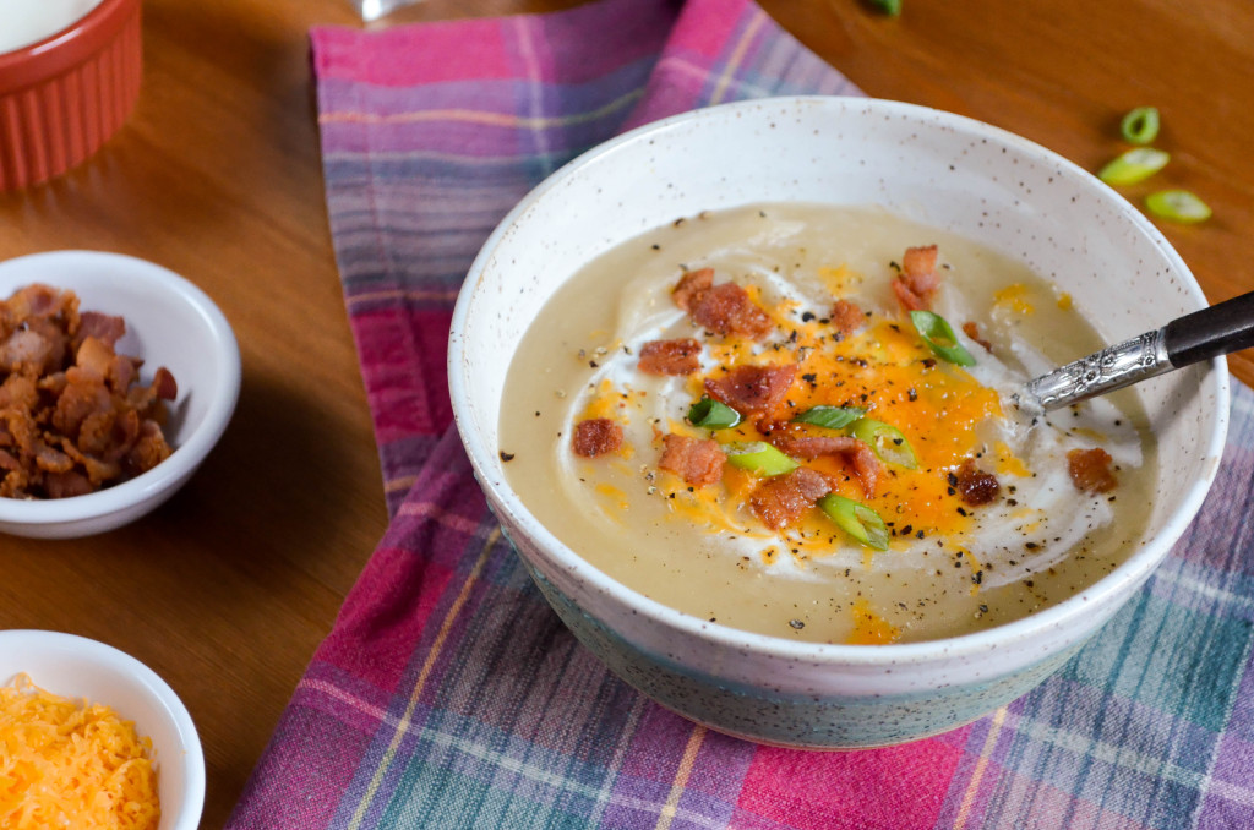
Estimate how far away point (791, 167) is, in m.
0.503
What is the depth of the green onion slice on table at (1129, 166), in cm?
61.0
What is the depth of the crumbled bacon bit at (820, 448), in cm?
48.7
